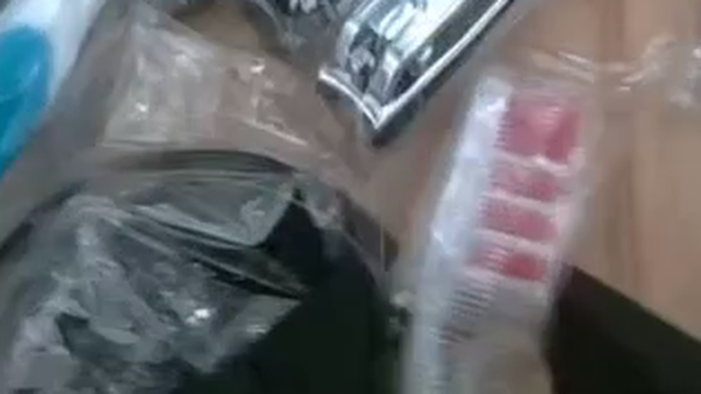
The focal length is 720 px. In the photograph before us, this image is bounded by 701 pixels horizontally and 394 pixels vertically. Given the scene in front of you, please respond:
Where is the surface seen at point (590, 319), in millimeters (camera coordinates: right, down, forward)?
(29, 15, 86)

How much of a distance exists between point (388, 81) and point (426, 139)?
0.01 m

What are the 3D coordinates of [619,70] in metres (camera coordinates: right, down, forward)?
(0.039, -0.018, 0.102)

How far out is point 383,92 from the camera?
0.10 m

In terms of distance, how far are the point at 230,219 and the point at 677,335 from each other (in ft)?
0.19

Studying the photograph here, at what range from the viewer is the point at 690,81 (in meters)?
0.10

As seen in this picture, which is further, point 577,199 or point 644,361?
point 577,199

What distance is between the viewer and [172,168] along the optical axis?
0.327 feet

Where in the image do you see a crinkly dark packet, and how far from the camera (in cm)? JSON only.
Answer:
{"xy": [150, 279], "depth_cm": 9.6}

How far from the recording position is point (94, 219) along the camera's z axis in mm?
96

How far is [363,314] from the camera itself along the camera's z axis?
0.09 m

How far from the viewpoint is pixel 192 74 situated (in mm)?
102

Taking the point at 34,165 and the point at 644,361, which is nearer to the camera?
the point at 644,361

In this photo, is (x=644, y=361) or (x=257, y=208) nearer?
(x=644, y=361)

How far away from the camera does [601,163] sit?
0.10 m

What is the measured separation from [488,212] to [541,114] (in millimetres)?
16

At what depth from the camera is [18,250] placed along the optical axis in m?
0.10

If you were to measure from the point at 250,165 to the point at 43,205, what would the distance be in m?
0.03
